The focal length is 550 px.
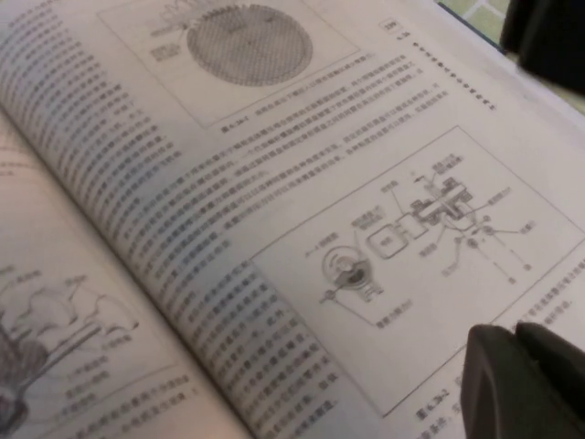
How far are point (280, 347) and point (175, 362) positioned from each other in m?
0.04

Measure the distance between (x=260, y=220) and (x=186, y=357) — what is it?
5.7cm

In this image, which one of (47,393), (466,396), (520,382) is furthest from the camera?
(47,393)

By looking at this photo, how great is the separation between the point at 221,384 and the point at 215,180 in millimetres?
78

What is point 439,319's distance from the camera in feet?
0.66

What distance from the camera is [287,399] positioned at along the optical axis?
18.5cm

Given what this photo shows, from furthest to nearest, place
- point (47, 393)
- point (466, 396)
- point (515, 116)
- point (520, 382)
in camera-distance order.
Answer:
point (515, 116) > point (47, 393) > point (466, 396) > point (520, 382)

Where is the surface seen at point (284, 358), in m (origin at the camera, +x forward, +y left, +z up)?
(0.190, 0.002, -0.045)

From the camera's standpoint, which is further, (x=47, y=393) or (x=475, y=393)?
(x=47, y=393)

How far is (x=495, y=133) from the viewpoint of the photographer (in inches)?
9.62

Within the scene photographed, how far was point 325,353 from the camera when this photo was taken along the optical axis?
191 millimetres

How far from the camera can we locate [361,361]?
0.624 ft

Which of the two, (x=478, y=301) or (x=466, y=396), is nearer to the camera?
(x=466, y=396)

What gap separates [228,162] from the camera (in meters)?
0.22

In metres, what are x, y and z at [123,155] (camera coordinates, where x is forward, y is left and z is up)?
(0.222, 0.066, 0.029)

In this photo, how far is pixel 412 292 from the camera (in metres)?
0.20

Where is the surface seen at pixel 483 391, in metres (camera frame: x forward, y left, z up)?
(0.098, -0.034, -0.029)

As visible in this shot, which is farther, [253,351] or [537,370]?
[253,351]

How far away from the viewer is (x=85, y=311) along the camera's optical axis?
0.19m

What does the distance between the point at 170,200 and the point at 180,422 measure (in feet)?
0.27

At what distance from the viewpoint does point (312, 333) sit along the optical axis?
0.19 m

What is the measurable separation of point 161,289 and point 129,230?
2.7cm
